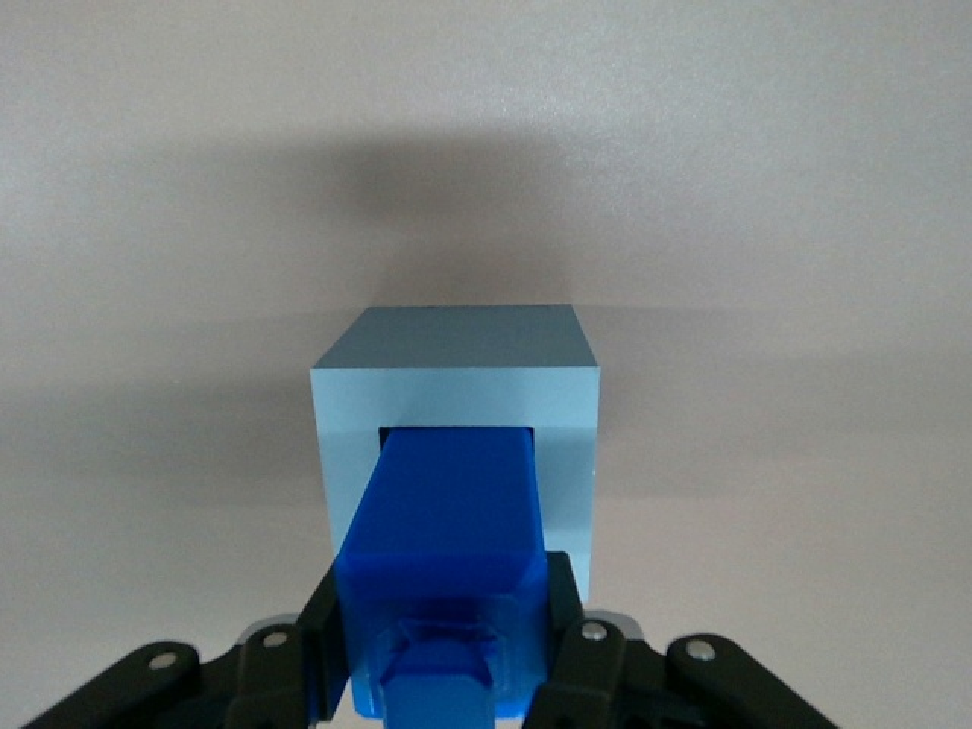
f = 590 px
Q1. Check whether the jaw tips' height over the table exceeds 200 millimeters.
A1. Nope.

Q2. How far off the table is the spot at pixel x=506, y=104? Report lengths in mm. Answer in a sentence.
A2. It's 0 millimeters up.

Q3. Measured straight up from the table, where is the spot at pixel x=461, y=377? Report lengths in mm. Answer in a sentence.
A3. Its height is 80 millimeters.

